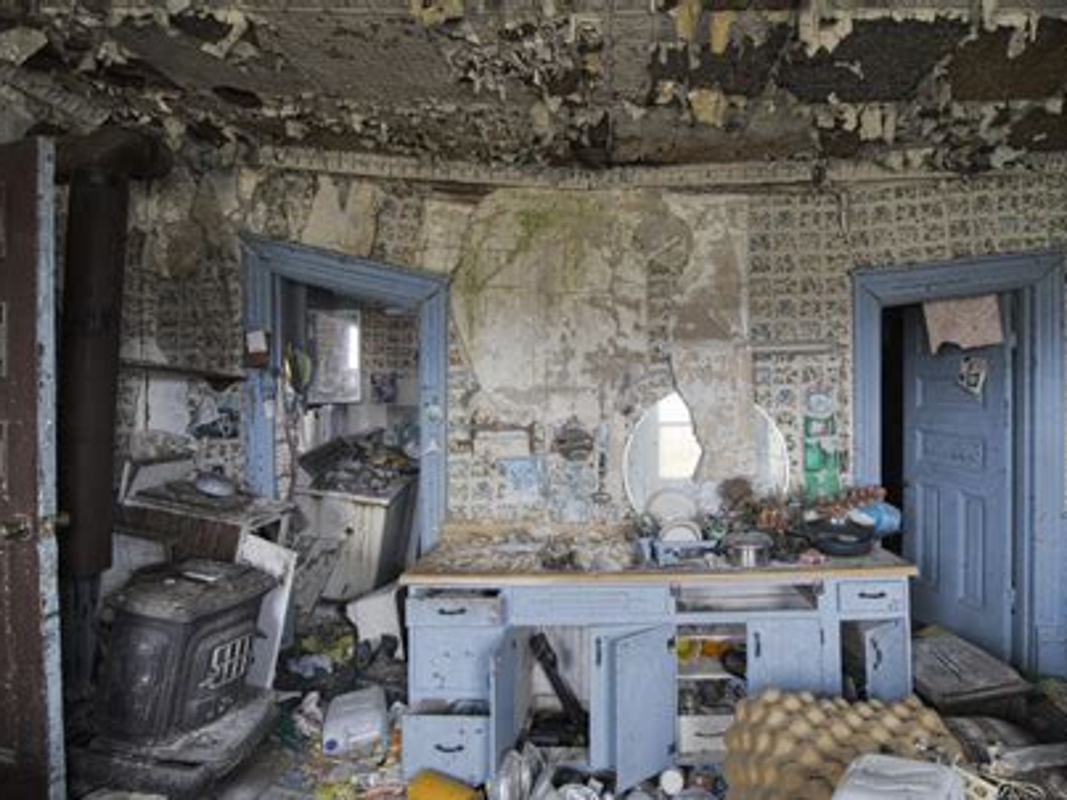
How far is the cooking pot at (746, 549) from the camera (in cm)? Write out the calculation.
Opposite edges: (721, 545), (772, 545)
Real span ≈ 24.4 cm
Span in the image = 772 − 721 = 51 px
Focal length ≈ 620 px
Depth = focal length × real span ÷ span in the image = 620 × 24.4 ÷ 51 = 296.6 cm
